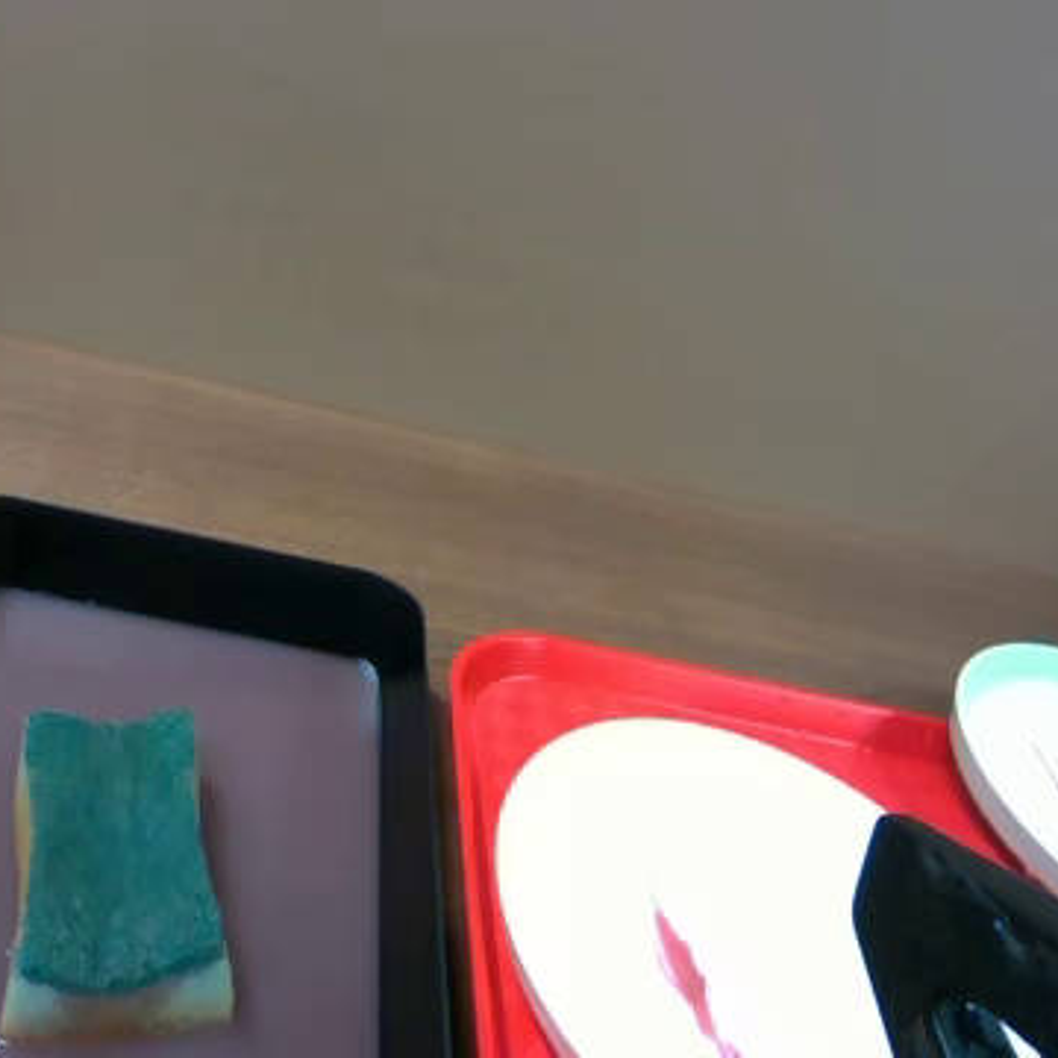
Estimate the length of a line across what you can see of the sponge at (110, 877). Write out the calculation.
True size ≈ 4.6 cm
Endpoints: (19, 877), (207, 877)
Size in pixels = 207 − 19 = 188 px
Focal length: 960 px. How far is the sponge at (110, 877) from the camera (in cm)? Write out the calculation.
Distance = focal length × true size ÷ size in pixels = 960 × 4.6 ÷ 188 = 23.5 cm
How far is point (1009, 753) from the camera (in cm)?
42.9
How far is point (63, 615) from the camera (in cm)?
36.6
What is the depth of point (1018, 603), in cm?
60.3
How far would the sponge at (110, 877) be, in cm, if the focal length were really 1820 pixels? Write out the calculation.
Distance = focal length × true size ÷ size in pixels = 1820 × 4.6 ÷ 188 = 44.5 cm
